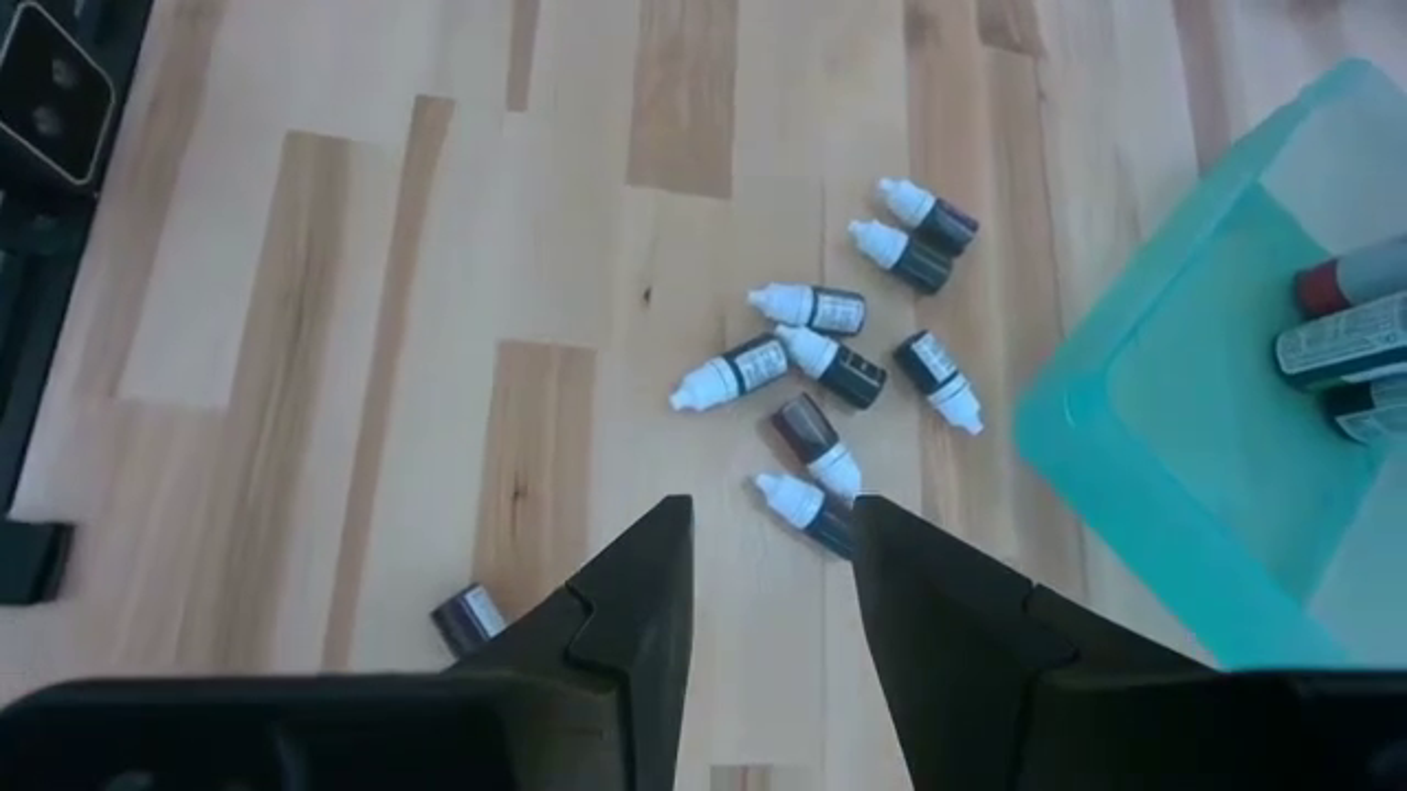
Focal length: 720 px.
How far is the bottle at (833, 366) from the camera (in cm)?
29.0
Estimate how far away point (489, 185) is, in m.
0.287
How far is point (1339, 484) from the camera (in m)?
0.356
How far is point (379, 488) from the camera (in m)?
0.250
